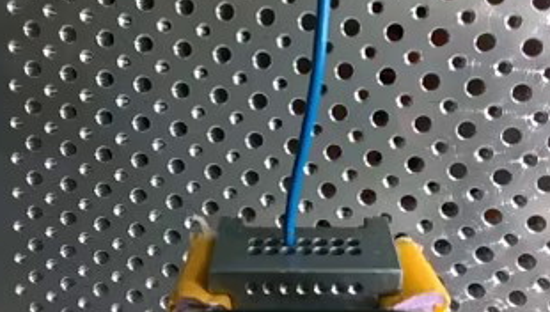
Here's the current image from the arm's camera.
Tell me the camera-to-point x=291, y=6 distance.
25.2 centimetres.
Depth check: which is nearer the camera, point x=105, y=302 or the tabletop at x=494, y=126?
The tabletop at x=494, y=126.
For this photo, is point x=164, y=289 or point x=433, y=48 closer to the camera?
Point x=433, y=48.
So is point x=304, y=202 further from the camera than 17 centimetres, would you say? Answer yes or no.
Yes.
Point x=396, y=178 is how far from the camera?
26.2 centimetres.
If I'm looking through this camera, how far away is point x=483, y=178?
25.1 centimetres.
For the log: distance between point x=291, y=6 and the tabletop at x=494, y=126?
10.9 centimetres.
